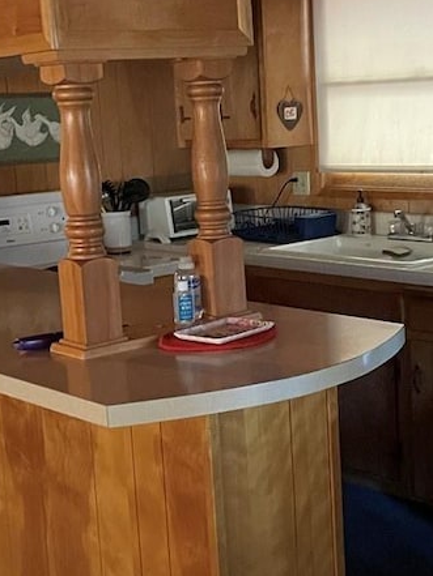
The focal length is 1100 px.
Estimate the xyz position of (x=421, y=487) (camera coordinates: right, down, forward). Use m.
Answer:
(0.71, 0.69, 3.74)

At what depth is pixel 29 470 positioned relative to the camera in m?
2.42

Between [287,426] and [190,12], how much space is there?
826mm

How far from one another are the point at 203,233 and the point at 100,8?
54 cm

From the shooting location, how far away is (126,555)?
2.18 metres

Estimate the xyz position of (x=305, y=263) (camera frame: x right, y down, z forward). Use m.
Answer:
(0.32, -0.09, 3.92)

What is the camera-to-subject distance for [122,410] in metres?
1.85

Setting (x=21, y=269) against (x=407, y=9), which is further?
(x=407, y=9)

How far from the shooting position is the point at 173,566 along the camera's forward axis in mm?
2067

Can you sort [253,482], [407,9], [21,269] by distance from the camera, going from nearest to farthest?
[253,482] < [21,269] < [407,9]

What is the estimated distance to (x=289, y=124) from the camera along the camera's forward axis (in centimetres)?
463

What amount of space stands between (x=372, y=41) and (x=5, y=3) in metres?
2.61

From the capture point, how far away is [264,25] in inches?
178

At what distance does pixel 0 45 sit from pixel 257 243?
2.39 meters

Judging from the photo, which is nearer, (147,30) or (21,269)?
(147,30)

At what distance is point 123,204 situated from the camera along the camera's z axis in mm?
4712

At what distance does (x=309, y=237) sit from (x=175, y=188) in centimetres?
93

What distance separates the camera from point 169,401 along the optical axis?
1.86 metres

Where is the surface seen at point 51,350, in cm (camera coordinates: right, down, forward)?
(-34, 13, 225)

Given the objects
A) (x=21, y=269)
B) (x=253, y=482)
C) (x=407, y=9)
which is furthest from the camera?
(x=407, y=9)

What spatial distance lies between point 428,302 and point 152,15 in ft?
5.84

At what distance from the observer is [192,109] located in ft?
7.57

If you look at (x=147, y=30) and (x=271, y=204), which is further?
(x=271, y=204)
